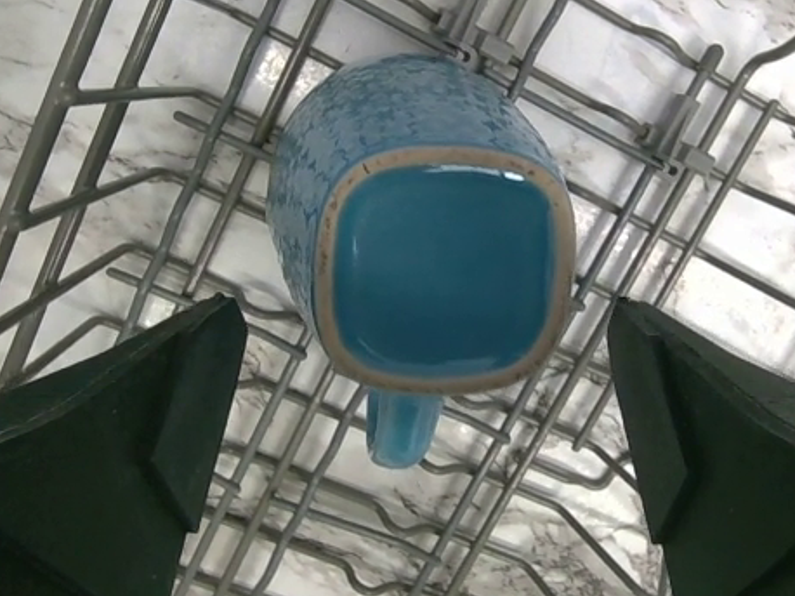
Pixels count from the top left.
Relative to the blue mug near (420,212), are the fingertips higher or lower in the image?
lower
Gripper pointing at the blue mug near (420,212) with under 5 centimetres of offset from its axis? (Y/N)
Y
